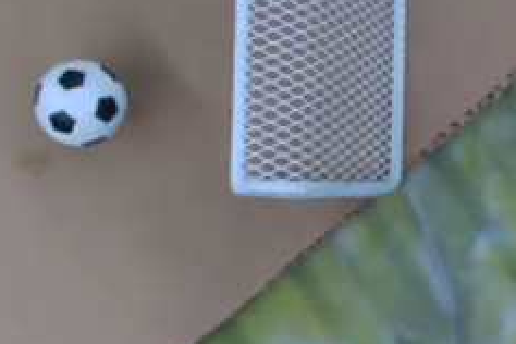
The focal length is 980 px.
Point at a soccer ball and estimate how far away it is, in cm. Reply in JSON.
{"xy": [81, 99], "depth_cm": 39.5}
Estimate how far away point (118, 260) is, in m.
0.430
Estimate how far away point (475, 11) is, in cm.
42.9
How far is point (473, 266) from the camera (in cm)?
43.3
